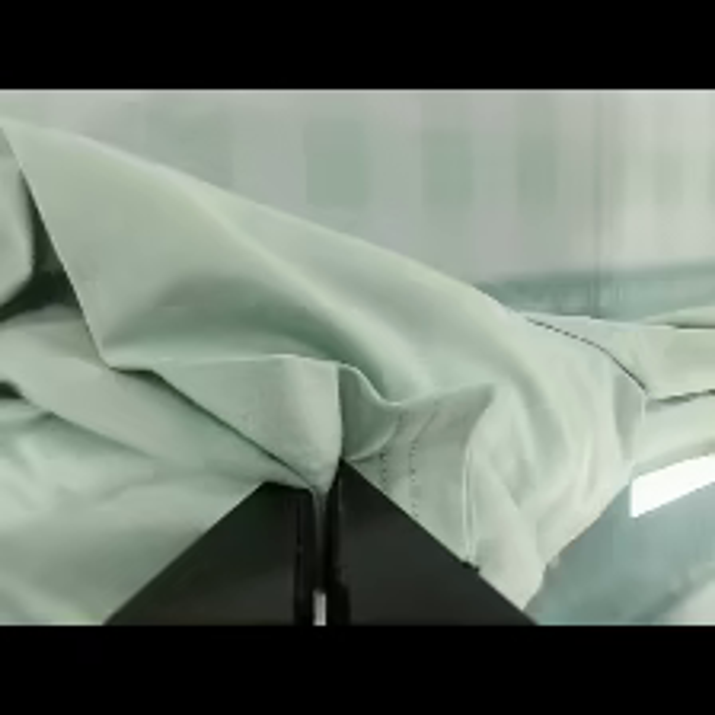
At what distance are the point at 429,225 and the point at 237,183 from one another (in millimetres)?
117

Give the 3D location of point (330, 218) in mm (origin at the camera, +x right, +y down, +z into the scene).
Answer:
(-1, -73, 368)

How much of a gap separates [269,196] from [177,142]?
49 mm

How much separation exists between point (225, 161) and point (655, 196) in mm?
317

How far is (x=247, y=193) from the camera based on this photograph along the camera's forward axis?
34.0cm

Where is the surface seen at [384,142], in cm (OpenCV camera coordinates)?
(2.6, -11.5, 38.5)

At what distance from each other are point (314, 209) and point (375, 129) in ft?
0.184

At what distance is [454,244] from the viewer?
41.8 centimetres

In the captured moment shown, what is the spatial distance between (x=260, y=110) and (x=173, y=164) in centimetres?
5.0

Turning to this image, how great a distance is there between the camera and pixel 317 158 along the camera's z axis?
362 millimetres

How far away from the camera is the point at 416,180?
1.313ft

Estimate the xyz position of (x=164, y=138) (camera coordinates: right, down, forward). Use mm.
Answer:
(-69, -95, 314)

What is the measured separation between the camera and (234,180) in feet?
1.100

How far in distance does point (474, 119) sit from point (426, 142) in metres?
0.039

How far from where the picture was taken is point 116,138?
303 mm

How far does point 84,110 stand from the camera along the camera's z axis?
11.63 inches

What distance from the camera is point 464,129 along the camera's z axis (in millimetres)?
418

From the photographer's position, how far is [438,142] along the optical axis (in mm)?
408
